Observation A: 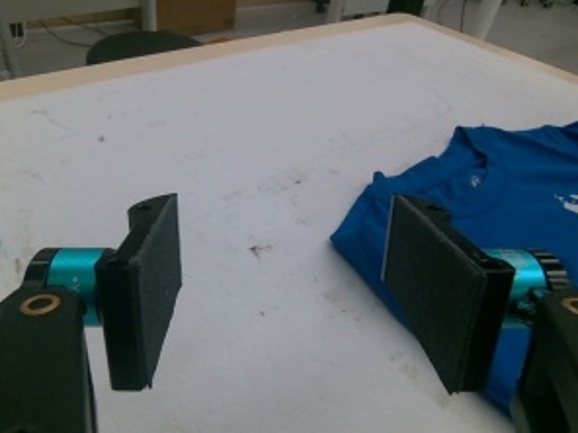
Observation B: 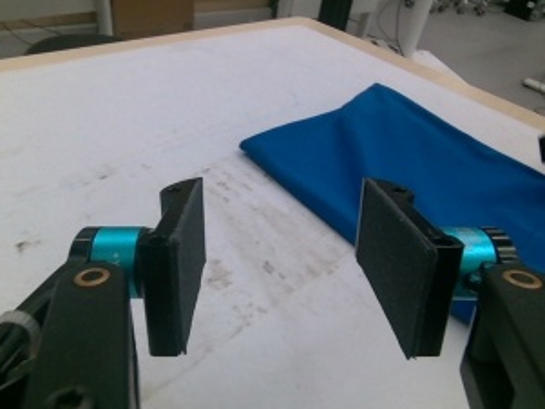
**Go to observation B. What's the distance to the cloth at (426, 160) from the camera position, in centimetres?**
35 centimeters

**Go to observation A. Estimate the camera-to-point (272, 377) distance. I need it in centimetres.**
19 centimeters

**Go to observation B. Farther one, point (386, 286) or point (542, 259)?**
Point (542, 259)

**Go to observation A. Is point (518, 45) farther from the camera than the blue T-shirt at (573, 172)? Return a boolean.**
True

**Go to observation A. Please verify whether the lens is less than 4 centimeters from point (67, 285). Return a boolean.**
False

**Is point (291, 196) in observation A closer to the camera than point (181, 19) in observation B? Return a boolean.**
True

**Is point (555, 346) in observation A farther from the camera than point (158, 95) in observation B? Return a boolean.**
False

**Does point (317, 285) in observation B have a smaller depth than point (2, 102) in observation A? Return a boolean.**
True

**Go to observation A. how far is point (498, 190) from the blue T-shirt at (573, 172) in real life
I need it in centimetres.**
8 centimeters

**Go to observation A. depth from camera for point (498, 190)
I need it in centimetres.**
32 centimeters

